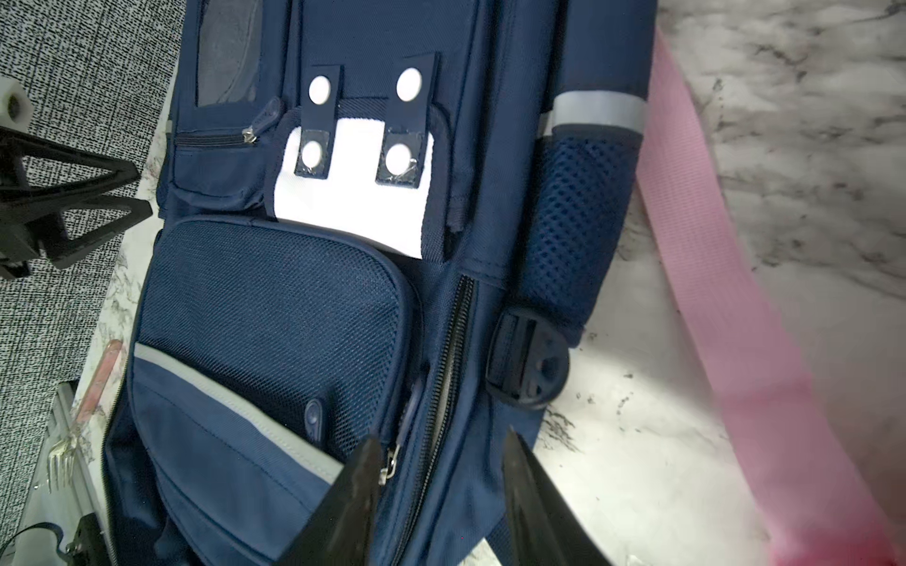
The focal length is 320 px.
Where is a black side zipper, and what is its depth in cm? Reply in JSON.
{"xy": [445, 394], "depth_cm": 12.4}
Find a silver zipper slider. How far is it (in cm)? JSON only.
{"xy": [391, 462], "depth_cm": 13.0}
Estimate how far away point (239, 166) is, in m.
0.20
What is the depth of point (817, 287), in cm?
10.7
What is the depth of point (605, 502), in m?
0.13
